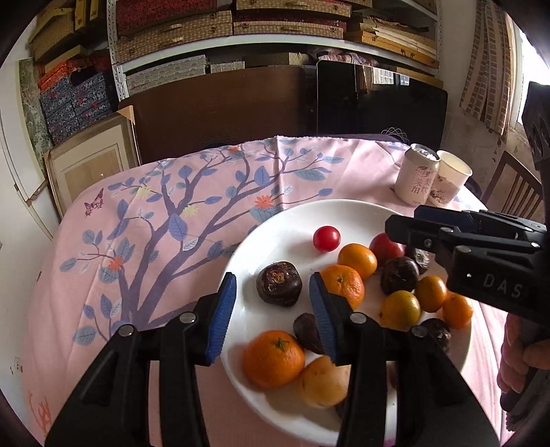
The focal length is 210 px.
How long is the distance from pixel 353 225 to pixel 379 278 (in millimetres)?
73

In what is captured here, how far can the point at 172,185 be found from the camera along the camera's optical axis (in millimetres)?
332

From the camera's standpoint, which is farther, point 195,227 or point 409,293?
point 195,227

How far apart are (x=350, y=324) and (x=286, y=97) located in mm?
1010

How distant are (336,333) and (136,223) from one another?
1.009 feet

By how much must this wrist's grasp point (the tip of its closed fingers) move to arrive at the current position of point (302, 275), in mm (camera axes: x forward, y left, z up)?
(78, -31, -15)

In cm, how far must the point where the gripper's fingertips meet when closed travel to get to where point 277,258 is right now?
8.5

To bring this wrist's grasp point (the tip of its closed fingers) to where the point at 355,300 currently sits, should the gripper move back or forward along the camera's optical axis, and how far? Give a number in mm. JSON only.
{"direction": "forward", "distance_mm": 25}

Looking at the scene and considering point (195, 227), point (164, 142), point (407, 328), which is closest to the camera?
point (407, 328)

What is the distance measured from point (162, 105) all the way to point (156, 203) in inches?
29.55

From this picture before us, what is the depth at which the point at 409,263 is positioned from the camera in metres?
0.167

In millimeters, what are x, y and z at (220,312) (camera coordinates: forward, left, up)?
(87, 23, -38)

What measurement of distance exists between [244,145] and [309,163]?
154mm

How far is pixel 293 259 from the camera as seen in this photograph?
0.720 ft

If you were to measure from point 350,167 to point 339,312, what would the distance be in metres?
0.338

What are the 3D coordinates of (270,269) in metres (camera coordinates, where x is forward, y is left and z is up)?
(0.189, 0.001, -0.039)

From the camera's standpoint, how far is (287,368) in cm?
11.6

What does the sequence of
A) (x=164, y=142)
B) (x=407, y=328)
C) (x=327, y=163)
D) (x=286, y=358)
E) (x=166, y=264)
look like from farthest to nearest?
1. (x=164, y=142)
2. (x=327, y=163)
3. (x=166, y=264)
4. (x=407, y=328)
5. (x=286, y=358)

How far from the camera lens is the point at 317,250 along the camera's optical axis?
227 mm

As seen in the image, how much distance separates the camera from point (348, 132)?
0.941 m

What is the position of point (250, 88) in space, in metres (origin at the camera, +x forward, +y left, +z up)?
(0.800, 0.096, 0.618)

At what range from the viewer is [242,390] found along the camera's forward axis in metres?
0.111

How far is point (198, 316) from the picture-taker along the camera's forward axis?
0.262 feet

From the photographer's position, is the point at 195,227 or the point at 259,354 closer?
the point at 259,354

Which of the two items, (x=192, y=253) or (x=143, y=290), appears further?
(x=192, y=253)

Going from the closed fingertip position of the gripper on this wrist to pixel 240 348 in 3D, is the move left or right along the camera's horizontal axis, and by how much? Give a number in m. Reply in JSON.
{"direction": "left", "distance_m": 0.025}

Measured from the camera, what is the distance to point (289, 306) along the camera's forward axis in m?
0.184
